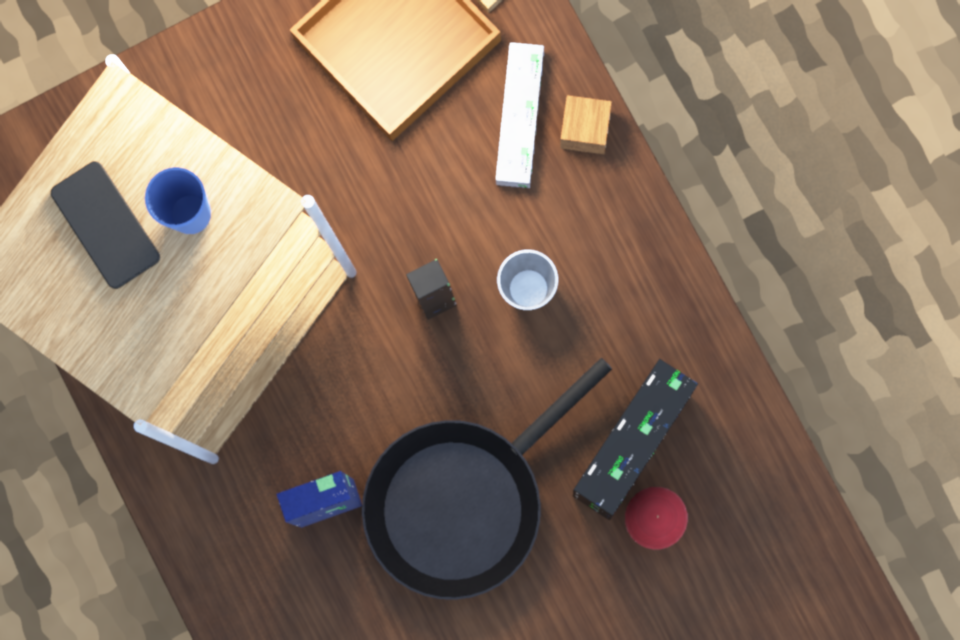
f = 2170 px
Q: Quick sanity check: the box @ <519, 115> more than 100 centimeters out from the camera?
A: yes
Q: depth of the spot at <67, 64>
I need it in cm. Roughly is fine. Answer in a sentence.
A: Seen from the camera, the spot at <67, 64> lies at a depth of 384 centimeters.
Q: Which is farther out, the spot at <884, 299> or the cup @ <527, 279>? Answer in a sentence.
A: Comparing how far the spot at <884, 299> and the cup @ <527, 279> are from the camera, the farther is the spot at <884, 299>.
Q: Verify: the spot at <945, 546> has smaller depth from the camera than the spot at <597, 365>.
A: no
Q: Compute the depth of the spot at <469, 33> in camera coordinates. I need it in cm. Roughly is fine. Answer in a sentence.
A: The camera sees the spot at <469, 33> at a depth of 304 centimeters.
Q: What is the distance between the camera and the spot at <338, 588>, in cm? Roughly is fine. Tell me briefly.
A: The depth at the spot at <338, 588> is 294 centimeters.
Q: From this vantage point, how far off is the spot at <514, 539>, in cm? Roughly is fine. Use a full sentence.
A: The distance between the camera and the spot at <514, 539> comes out to 294 centimeters.
